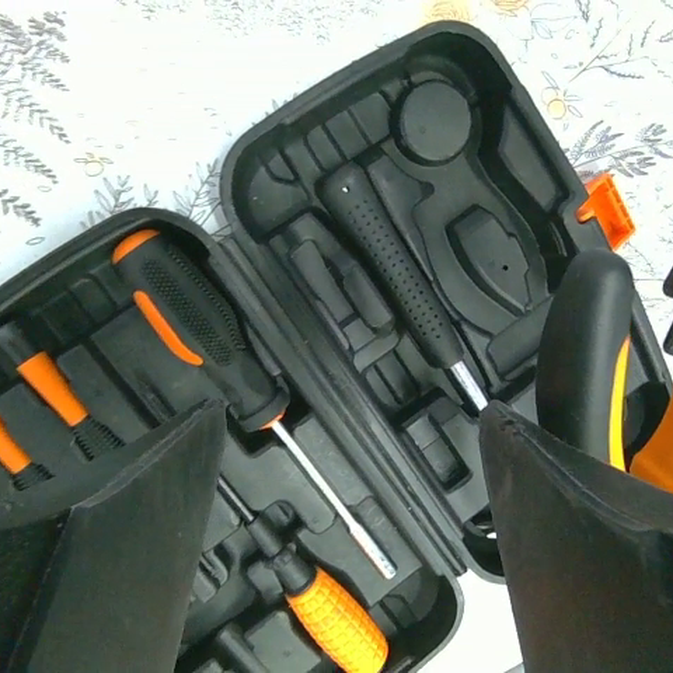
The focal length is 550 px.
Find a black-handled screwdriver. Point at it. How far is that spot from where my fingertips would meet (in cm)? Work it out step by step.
Where the fingertips would meet: pixel (350, 412), depth: about 14.9 cm
Black-handled screwdriver: pixel (349, 196), depth: about 24.0 cm
Ahead = object depth - fingertip depth = 24.0 - 14.9 = 9.1 cm
Right of the fingertips: about -0.3 cm
Down from the fingertips: about -8.3 cm
Total distance = sqrt(ahead^2 + right^2 + down^2) = sqrt(9.1^2 + (-0.3)^2 + (-8.3)^2) = 12.3 cm
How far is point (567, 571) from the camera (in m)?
0.09
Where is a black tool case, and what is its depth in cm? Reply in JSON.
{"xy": [433, 115], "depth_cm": 24.7}
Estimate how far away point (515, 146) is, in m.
0.25
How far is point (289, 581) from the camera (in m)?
0.25
